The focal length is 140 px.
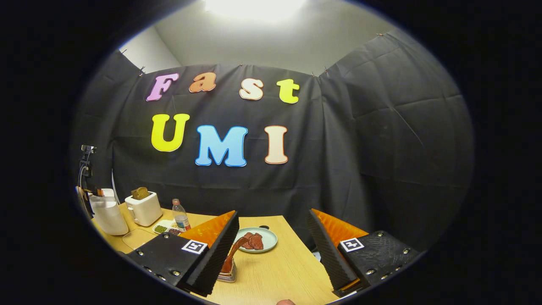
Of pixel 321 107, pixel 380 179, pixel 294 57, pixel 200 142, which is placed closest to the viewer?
pixel 380 179

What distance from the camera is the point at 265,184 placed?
36.47 inches

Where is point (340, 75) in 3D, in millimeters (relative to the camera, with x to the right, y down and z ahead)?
(583, -769, 874)

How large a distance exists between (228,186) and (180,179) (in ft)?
1.198

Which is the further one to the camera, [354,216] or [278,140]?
[278,140]

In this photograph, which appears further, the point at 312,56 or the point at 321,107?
the point at 312,56

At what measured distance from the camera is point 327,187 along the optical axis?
881 millimetres

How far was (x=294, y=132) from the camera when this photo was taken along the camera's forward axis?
102.4 centimetres

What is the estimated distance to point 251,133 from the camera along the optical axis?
95.1 centimetres

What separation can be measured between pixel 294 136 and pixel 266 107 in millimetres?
331

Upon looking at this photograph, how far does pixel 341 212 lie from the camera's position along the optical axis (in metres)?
0.752

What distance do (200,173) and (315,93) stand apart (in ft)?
4.053

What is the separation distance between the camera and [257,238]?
0.480 meters

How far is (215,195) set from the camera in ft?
2.762

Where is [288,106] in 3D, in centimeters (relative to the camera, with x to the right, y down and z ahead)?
(12.9, -44.9, 104.9)

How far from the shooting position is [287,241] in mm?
488

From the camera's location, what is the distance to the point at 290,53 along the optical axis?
1338 millimetres

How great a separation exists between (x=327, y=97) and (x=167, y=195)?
5.277 feet

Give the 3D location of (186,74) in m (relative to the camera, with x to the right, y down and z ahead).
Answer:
(-0.749, -0.789, 0.797)

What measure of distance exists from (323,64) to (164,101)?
1.975 m

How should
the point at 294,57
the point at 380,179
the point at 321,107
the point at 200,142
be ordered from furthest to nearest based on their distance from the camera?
the point at 294,57 > the point at 321,107 > the point at 200,142 > the point at 380,179

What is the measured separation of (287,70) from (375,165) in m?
1.209

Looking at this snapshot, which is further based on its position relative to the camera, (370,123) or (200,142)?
(200,142)
